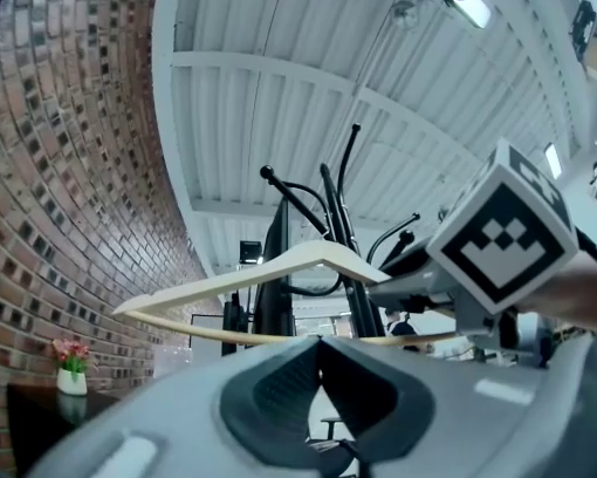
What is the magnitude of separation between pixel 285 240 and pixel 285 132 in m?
1.378

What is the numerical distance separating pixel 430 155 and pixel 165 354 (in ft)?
9.317

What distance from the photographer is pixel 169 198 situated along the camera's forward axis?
3.989ft

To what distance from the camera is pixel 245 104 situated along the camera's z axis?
1196mm

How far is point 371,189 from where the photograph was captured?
1.965 m

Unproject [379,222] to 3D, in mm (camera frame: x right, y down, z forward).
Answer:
(1191, -261, 2433)

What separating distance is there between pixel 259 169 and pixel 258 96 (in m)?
0.670

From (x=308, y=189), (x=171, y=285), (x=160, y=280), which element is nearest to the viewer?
(x=308, y=189)

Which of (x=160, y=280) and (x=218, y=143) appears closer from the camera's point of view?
(x=160, y=280)

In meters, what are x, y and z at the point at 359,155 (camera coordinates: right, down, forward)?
(0.597, -0.841, 1.610)

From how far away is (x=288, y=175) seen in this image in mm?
1775

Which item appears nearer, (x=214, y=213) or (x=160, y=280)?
(x=160, y=280)

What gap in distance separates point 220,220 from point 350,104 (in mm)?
1901

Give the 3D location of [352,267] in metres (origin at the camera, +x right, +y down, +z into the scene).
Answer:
(0.066, 0.035, 0.205)

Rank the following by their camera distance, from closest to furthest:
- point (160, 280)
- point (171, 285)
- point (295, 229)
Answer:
point (160, 280) < point (171, 285) < point (295, 229)

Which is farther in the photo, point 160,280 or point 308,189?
point 160,280

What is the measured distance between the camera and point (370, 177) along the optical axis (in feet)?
5.998

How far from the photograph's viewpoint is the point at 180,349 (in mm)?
841

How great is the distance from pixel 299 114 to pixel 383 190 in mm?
1304

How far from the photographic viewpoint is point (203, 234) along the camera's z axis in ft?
7.725

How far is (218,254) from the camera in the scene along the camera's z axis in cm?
278.4

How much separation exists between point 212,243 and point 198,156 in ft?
4.539

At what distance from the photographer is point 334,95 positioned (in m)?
1.172
